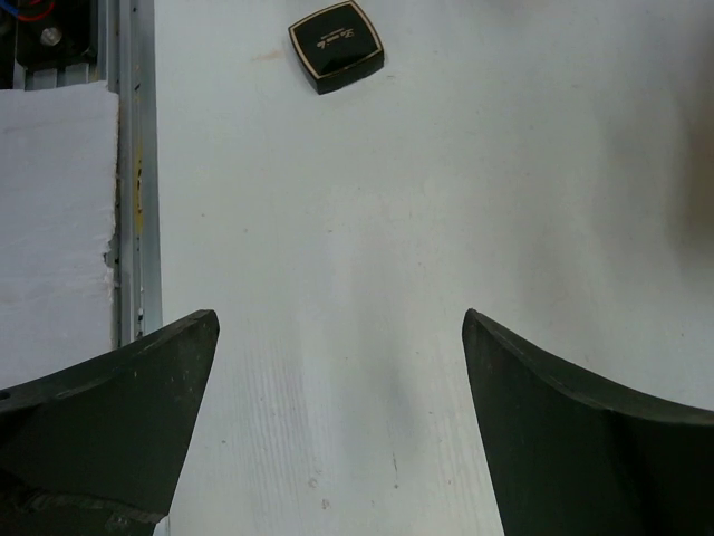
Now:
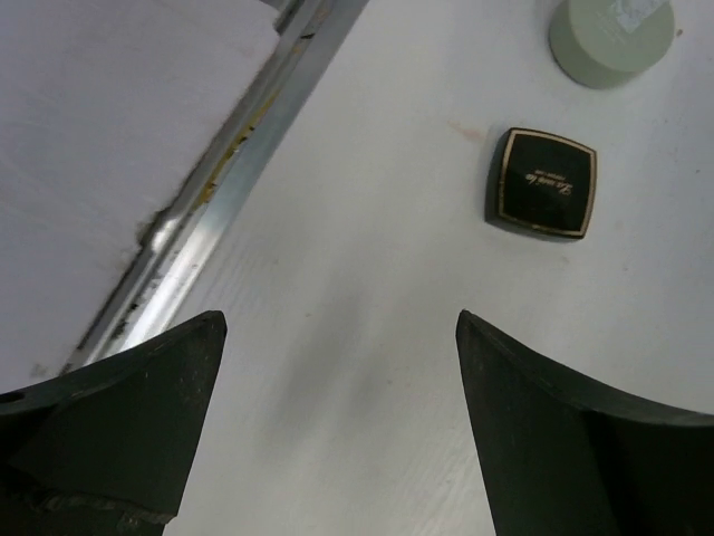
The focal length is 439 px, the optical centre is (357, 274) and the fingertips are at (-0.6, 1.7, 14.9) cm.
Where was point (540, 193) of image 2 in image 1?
[335, 47]
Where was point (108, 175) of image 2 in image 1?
[66, 242]
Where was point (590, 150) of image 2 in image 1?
[347, 2]
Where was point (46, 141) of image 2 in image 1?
[15, 250]
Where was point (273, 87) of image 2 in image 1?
[138, 130]
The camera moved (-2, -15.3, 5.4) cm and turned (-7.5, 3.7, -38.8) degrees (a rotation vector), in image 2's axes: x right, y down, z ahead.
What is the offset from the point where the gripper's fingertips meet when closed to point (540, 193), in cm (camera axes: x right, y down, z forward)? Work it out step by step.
Match in image 1: (335, 47)
Lens distortion: small
Corrected for the turn = (335, 47) rotated by (7.5, -3.7, 38.8) degrees = (484, 5)
Disparity in y = 5 - 193 = -188 px
Pixels from centre = 5 - 274 = -269 px
Depth = (focal length × move down - pixels from centre × move ahead) / disparity = (439 × (-15.3) - (-269) × 5.4) / (-188) = (-6716.7 - (-1452.6)) / (-188) = -5264.1 / (-188) = 28.0 cm
Right of the camera = (x - centre x) × depth / focal length = (540 - 357) × 28.0 / 439 = 11.7 cm
Down from the camera = (y - centre y) × depth / focal length = (193 - 274) × 28.0 / 439 = -5.2 cm
Offset = (right, down, depth) - fingertips = (11.7, -5.2, 28.0) - (-0.6, 1.7, 14.9) = (12.3, -6.9, 13.1) cm
Is that point where the fingertips would close? no
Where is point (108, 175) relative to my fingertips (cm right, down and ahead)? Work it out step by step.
Match in image 1: (66, 242)
Lens distortion: small
Corrected for the turn = (66, 242) rotated by (7.5, -3.7, 38.8) degrees = (123, -18)
Disparity in y = -18 - 175 = -193 px
Pixels from centre = -18 - 274 = -292 px
Depth = (focal length × move down - pixels from centre × move ahead) / disparity = (439 × (-15.3) - (-292) × 5.4) / (-193) = (-6716.7 - (-1576.8)) / (-193) = -5139.9 / (-193) = 26.6 cm
Right of the camera ≈ -15.3 cm
Down from the camera ≈ -6.1 cm
Offset = (right, down, depth) - fingertips = (-15.3, -6.1, 26.6) - (-0.6, 1.7, 14.9) = (-14.7, -7.8, 11.7) cm
Is that point where the fingertips would close? no
